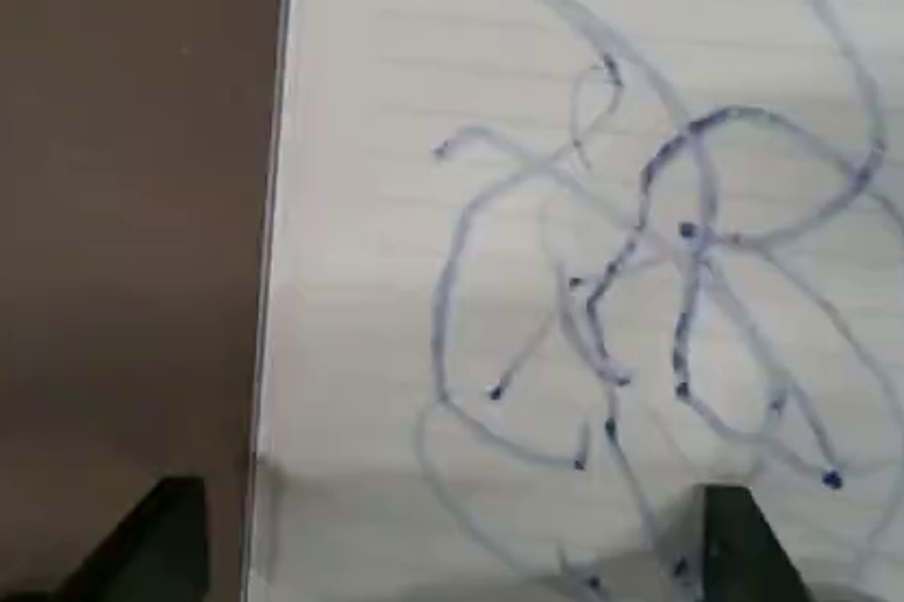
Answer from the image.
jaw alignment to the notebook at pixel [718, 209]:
Right: 0.043 metres; up: 0.054 metres
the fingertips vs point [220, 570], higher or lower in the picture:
Higher
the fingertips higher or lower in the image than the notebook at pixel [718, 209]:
Lower
